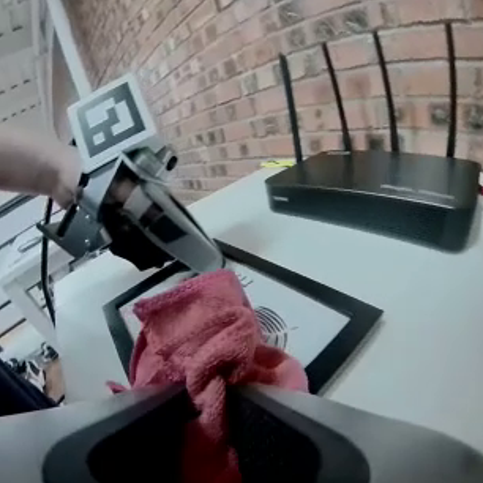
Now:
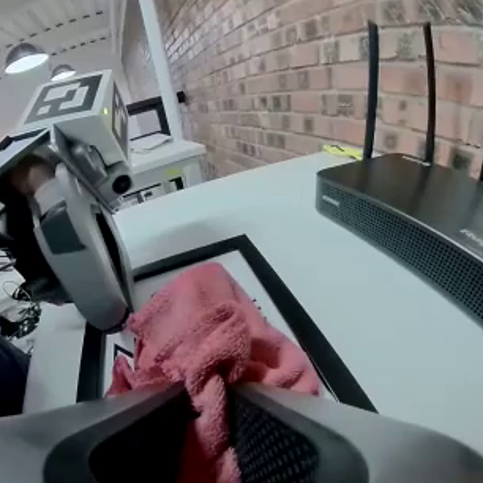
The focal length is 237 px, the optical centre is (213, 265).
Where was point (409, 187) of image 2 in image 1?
[339, 171]
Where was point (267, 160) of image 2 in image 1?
[213, 189]
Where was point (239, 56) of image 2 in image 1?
[170, 102]
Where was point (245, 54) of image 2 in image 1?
[175, 100]
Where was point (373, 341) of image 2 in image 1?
[346, 277]
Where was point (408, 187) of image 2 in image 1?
[338, 171]
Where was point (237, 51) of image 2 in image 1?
[167, 98]
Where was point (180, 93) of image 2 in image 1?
hidden
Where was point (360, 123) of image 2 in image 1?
[287, 137]
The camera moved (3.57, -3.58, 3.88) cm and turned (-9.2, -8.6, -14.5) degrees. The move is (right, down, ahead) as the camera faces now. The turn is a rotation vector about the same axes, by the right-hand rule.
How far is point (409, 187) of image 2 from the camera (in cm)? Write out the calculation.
Same point in image 1: (339, 171)
Lens distortion: too large to triangulate
Depth by eye ≈ 18.9 cm
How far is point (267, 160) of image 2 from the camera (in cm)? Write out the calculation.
Same point in image 1: (213, 189)
Lens distortion: too large to triangulate
Depth by eye ≈ 84.7 cm
